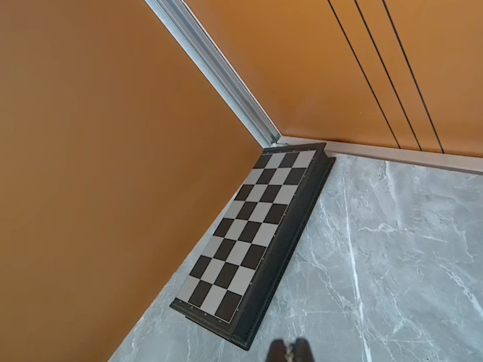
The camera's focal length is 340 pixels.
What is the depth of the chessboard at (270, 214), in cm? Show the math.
True span ≈ 31.2 cm
Edge pixels: (208, 329), (309, 144)
Span in the image = √((309 − 208)² + (329 − 144)²) = 211 px
Depth = focal length × true span / span in the image = 340 × 31.2 / 211 = 50.3 cm
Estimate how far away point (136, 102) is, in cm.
62.9
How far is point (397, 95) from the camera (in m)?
0.469
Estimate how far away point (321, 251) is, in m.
0.481
